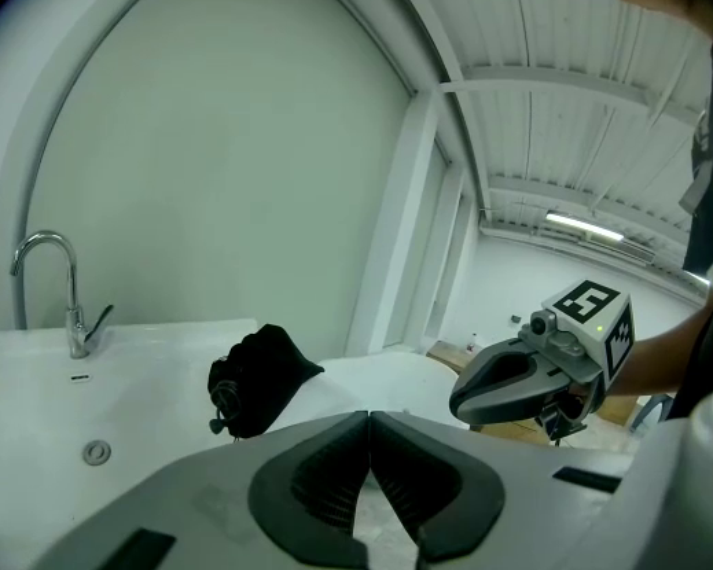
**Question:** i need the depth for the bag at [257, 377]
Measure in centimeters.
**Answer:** About 36.4 cm

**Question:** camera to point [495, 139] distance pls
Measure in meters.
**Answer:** About 1.746 m

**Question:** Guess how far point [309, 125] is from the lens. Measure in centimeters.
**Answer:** About 78.7 cm

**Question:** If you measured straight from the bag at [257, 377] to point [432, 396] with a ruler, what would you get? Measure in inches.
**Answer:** About 54.3 in

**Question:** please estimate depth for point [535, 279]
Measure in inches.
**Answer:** About 119.9 in

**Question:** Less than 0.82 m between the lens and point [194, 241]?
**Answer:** Yes

